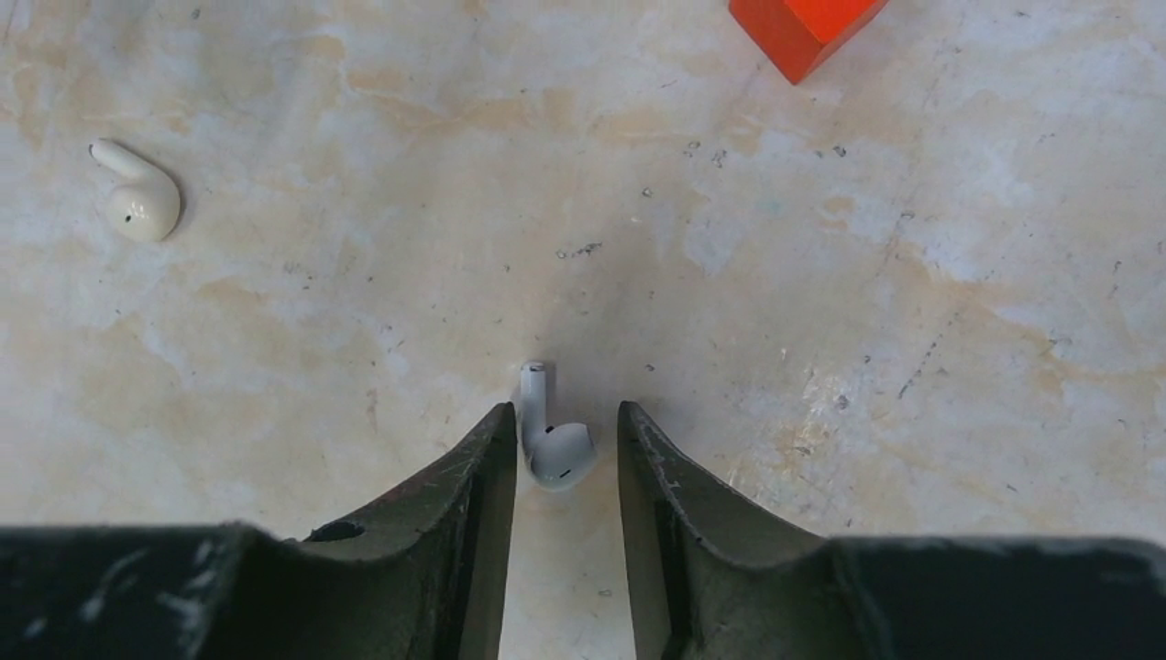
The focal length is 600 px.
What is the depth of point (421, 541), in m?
0.07
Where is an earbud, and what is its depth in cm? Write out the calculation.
Location: (143, 206)
Edges: (110, 222), (146, 163)
Size in pixels = sqrt((146 - 110)^2 + (222 - 163)^2) = 69 px
Actual size: about 1.8 cm
Depth = focal length * actual size / size in pixels = 600 * 1.8 / 69 = 15.7 cm
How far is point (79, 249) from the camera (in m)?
0.17
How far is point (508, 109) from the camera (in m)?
0.15
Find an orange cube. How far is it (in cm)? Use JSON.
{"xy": [799, 28], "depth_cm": 12.0}
